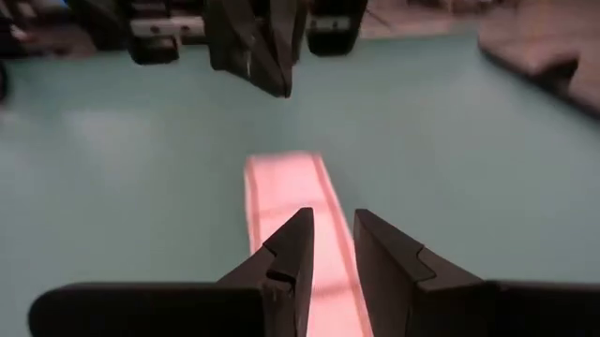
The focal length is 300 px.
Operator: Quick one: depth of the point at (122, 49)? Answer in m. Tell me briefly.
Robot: The depth is 0.224 m.
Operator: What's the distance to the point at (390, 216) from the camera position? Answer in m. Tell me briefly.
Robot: It's about 0.244 m away.
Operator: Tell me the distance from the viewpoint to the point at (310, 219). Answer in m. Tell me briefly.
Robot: I'd estimate 0.094 m.
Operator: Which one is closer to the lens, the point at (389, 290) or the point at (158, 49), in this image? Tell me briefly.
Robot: The point at (389, 290) is closest.
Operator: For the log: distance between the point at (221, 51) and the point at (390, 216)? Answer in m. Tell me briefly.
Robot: Roughly 0.179 m in a straight line.
